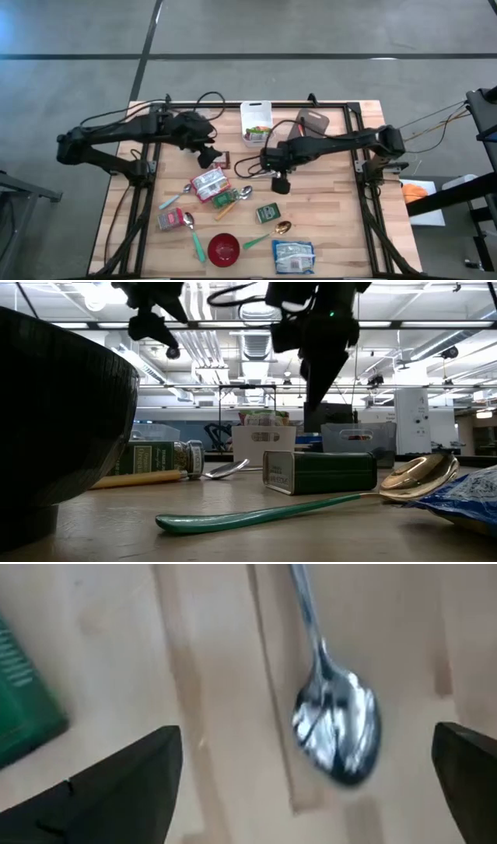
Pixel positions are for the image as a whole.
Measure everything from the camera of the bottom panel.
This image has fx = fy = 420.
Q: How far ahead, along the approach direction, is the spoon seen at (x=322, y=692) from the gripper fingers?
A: 8.4 cm
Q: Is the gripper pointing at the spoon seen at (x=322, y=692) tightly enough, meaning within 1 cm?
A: Nope
